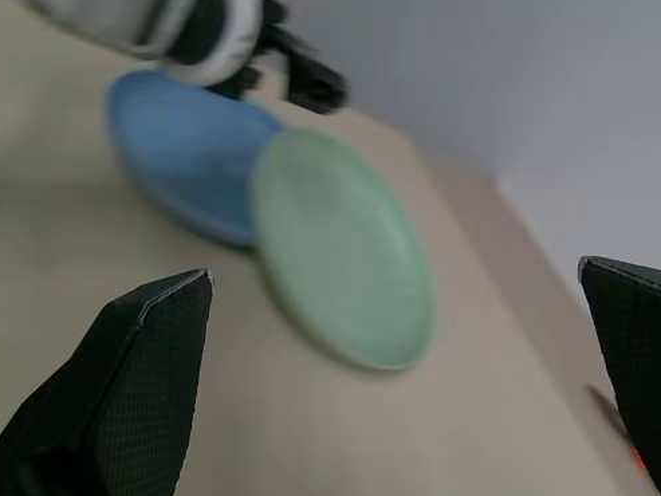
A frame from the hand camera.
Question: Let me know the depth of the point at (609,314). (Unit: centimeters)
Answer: About 8.8 cm

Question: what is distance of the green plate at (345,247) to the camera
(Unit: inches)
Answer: About 17.3 in

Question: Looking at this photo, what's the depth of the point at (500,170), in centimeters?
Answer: About 81.3 cm

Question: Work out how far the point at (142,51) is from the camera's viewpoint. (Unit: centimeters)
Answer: About 22.7 cm

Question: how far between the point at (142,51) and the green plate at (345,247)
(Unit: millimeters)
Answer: About 246 mm

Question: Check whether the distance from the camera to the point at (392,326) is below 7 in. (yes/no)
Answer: No

